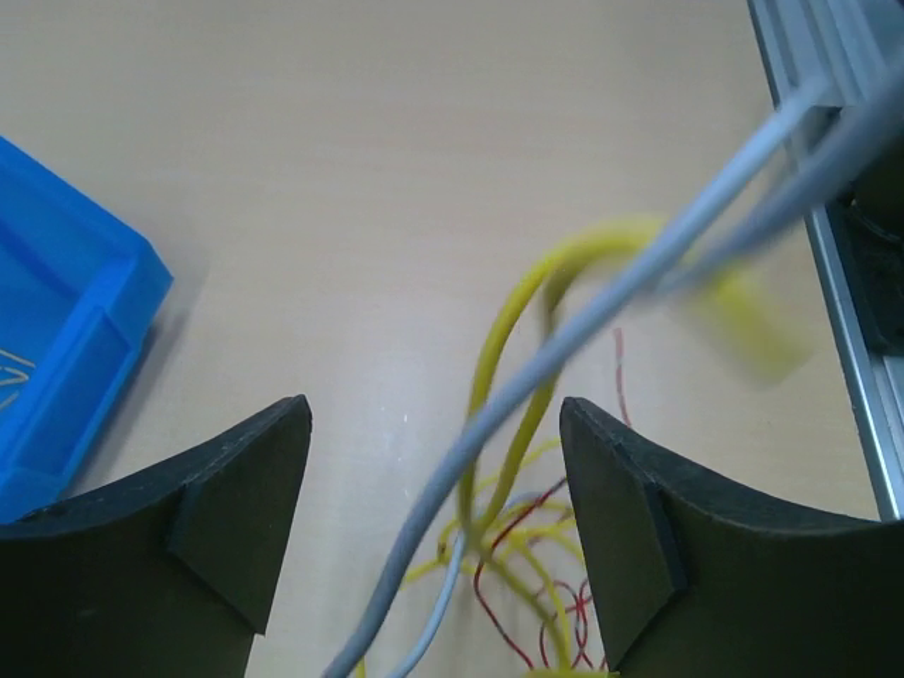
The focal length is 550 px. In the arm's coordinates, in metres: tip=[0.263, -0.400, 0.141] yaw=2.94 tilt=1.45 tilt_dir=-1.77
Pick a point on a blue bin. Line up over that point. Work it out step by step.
Blue bin: at (115, 271)
Spot straight below the gripper: (444, 523)
Error right in the image ≈ -0.149 m
Error up in the image ≈ 0.096 m
Image right, in the arm's axes = (cos(yaw), sin(yaw)) = (cos(2.94), sin(2.94)) = (-0.980, 0.200)
Image up, in the arm's axes = (-sin(yaw), cos(yaw)) = (-0.200, -0.980)
Move = error right × image right + error up × image up = -0.149 × (-0.980, 0.200) + 0.096 × (-0.200, -0.980) = (0.127, -0.124) m
New position = tip + move = (0.263, -0.400) + (0.127, -0.124) = (0.390, -0.524) m
Length of the move = √(0.127² + (-0.124)²) = 0.177 m
Already lined up (within 0.02 m)? 0.177 ≥ 0.02, so no
